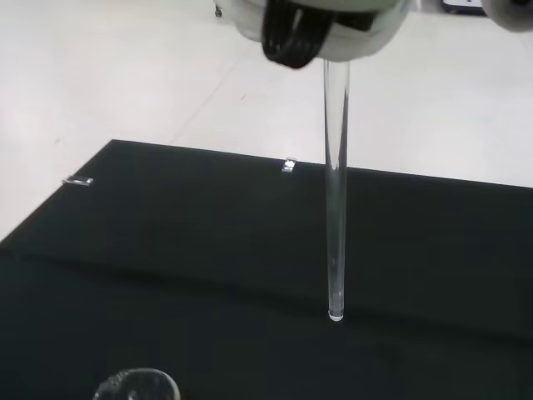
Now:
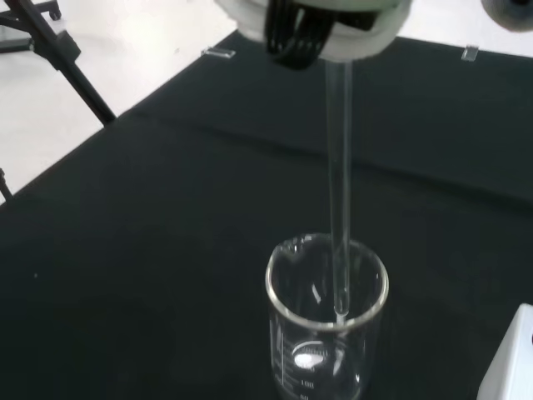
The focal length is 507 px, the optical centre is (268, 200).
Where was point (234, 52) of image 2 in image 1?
[92, 179]
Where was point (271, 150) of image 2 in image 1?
[120, 275]
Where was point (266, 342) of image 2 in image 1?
out of view
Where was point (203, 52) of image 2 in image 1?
[64, 181]
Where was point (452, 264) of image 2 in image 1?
[256, 361]
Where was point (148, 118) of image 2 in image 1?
[11, 256]
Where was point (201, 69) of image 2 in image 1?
[61, 200]
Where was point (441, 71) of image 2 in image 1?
[265, 185]
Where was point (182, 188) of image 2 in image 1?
[41, 322]
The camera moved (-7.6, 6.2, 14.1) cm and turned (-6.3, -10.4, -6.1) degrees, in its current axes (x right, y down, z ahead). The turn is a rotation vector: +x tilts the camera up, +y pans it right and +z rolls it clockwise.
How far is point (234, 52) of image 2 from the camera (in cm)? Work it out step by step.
Same point in image 1: (92, 179)
Lens distortion: small
Corrected for the turn = (92, 179) rotated by (6.3, 10.4, 6.1) degrees = (194, 112)
Disparity in y = 112 - 52 = 60 px
Pixels from centre = 112 - 200 = -88 px
Depth = (focal length × move down - pixels from centre × move ahead) / disparity = (507 × 6.2 - (-88) × 14.1) / 60 = (3143.4 - (-1240.8)) / 60 = 4384.2 / 60 = 73.1 cm
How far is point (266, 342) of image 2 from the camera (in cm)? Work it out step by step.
Same point in image 1: out of view, so can't triangulate
Depth ≈ 35.9 cm
